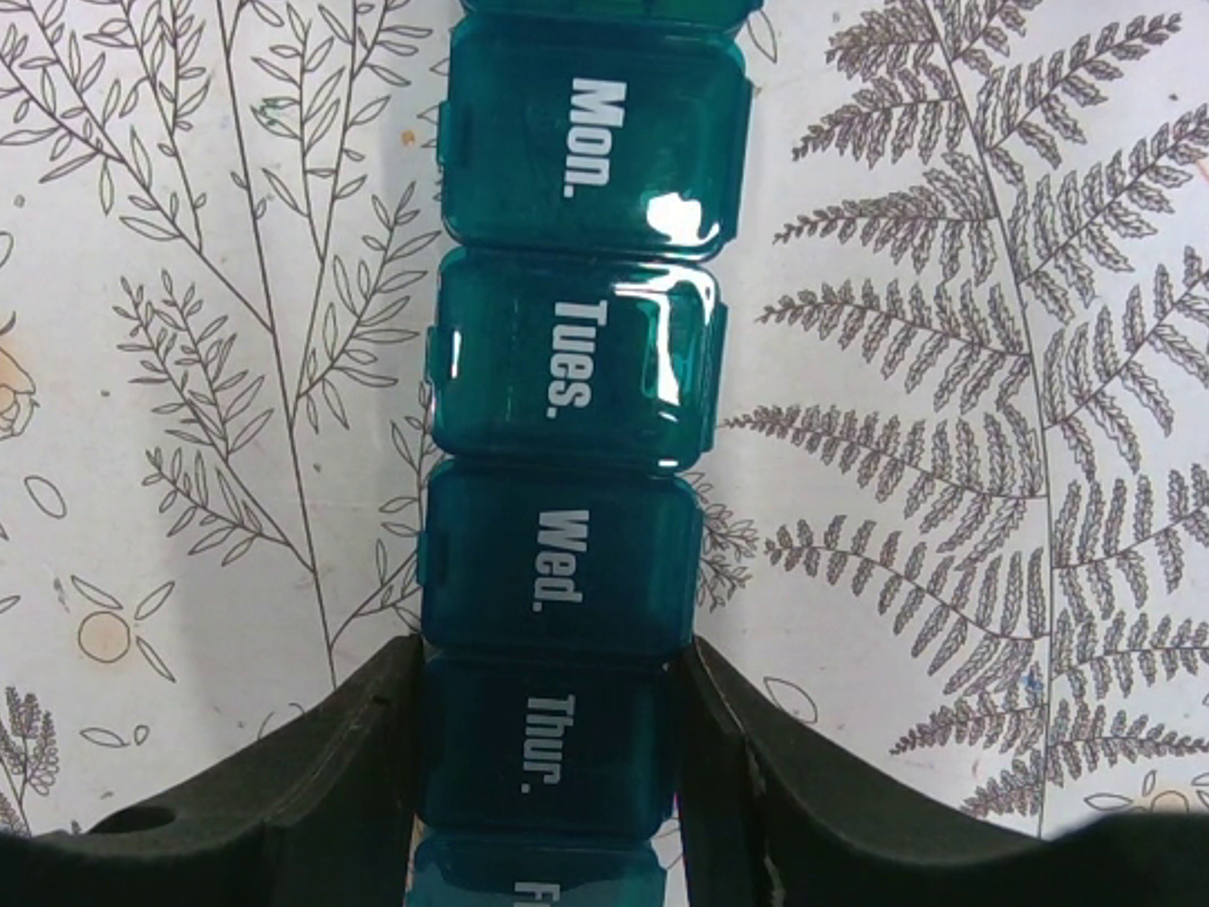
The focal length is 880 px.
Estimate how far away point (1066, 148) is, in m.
0.138
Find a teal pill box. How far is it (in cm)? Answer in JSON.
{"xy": [589, 139], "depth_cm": 11.5}
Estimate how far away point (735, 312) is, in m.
0.142
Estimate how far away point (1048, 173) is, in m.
0.139
